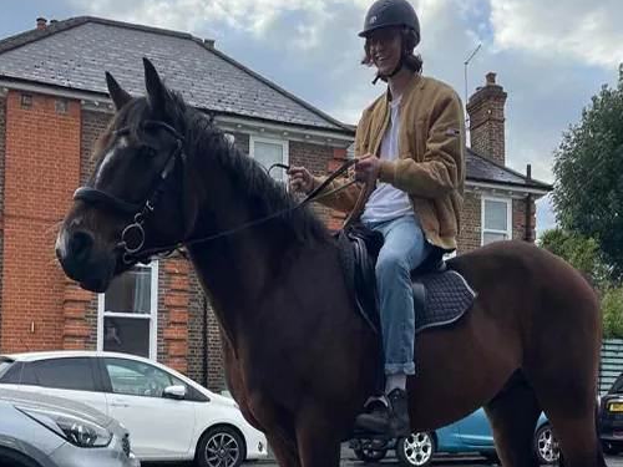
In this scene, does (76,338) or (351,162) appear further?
(76,338)

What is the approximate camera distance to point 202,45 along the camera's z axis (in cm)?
2444

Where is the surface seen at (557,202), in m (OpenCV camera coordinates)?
(10.32, -1.31, 36.82)

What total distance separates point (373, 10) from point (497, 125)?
25832mm

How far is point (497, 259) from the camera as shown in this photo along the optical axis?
4.83 meters

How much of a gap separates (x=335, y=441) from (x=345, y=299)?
67 cm

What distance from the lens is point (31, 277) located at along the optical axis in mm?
18157

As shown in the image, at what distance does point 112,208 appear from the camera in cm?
371

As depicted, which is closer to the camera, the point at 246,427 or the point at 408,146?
the point at 408,146

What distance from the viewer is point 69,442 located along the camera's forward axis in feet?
18.9

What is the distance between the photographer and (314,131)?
2102cm

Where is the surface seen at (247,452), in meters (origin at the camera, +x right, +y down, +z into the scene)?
(-0.99, 3.40, 13.73)

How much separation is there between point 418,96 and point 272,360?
1.58m

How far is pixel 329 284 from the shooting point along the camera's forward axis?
13.6ft

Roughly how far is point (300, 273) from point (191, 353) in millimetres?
16282

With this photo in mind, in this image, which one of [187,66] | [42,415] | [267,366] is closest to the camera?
[267,366]

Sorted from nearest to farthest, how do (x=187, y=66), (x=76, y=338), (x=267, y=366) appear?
(x=267, y=366), (x=76, y=338), (x=187, y=66)

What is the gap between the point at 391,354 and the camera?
404 cm

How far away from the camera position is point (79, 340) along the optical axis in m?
18.4

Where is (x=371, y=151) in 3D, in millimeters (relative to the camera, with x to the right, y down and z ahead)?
(323, -439, 4721)

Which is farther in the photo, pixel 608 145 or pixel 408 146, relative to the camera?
pixel 608 145

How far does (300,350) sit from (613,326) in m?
22.9

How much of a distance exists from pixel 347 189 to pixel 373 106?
1.60 ft
